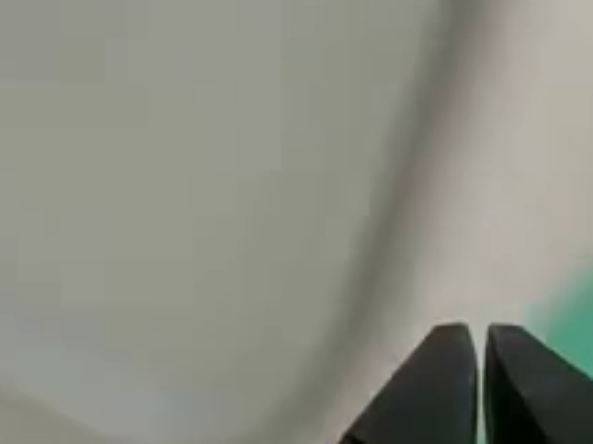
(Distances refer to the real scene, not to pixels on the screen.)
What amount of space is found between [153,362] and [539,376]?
21.7 cm

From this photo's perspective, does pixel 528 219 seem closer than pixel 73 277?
Yes

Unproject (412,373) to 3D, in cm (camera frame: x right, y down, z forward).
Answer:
(1.2, 1.5, 9.0)

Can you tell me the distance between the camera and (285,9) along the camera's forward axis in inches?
11.43

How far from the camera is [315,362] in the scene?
0.266 meters

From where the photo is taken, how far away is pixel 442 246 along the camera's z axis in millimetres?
252

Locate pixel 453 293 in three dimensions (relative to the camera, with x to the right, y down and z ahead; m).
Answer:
(0.044, 0.020, 0.246)

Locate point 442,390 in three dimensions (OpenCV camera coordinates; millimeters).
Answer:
(14, 16, 85)

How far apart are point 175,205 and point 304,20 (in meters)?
0.072

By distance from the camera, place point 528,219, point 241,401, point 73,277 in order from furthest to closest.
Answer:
point 73,277
point 241,401
point 528,219

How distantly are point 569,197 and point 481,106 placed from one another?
0.125 feet

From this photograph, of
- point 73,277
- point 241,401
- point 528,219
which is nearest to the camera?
point 528,219

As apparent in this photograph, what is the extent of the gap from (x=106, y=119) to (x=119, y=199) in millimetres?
30

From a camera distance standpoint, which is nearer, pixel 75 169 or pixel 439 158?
pixel 439 158

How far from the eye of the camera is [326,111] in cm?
27.7

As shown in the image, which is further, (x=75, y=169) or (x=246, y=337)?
(x=75, y=169)

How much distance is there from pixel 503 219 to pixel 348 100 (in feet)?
0.207

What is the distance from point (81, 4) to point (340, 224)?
0.445 ft

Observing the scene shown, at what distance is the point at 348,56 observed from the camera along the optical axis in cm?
27.7

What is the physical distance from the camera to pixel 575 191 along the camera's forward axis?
0.233 m

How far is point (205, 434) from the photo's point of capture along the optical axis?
0.281m

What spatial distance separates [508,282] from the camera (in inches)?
9.35

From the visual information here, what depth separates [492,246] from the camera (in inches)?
9.54
